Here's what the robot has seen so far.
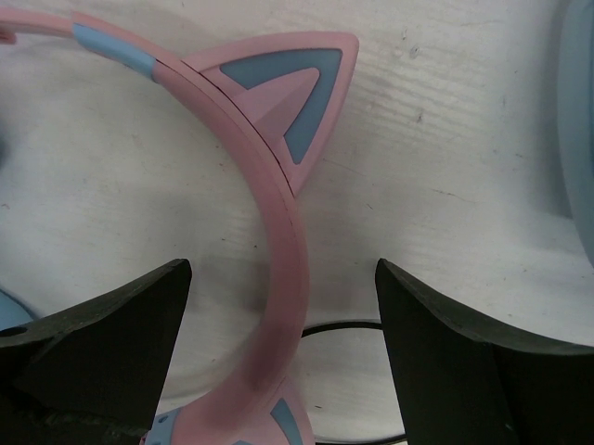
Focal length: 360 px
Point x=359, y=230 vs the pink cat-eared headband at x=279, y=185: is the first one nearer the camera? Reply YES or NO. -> NO
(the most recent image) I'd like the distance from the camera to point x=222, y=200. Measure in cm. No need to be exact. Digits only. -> 15
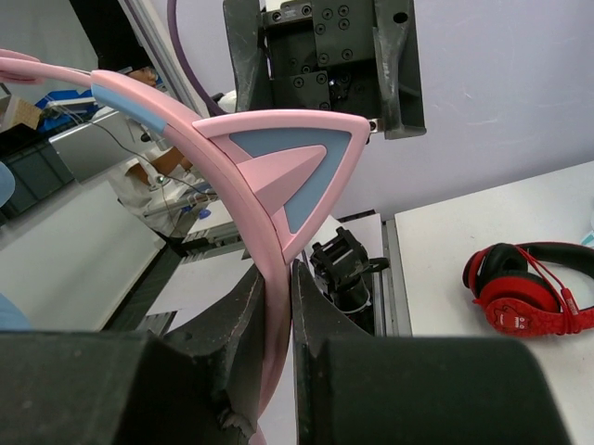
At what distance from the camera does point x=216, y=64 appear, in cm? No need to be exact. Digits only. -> 74
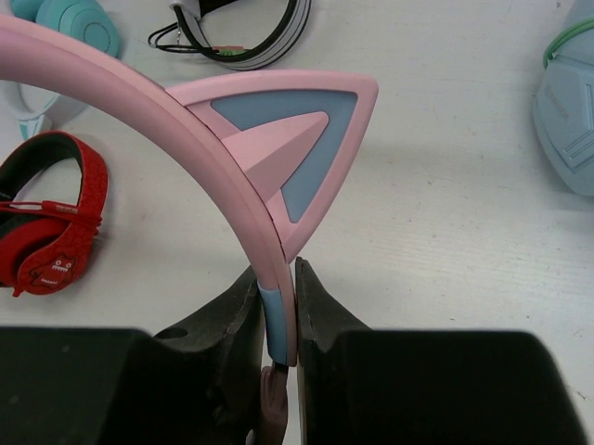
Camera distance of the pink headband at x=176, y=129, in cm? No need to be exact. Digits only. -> 8
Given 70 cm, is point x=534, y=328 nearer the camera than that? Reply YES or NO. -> YES
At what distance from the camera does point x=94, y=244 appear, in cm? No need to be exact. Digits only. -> 41
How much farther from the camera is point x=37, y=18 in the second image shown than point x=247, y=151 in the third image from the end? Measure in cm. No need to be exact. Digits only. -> 273
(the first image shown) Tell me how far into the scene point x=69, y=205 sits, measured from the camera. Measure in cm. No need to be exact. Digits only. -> 15
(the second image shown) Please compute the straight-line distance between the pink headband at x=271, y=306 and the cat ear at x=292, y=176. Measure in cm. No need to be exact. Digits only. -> 4
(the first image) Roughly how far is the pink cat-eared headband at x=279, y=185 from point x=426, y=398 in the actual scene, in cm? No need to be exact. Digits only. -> 7
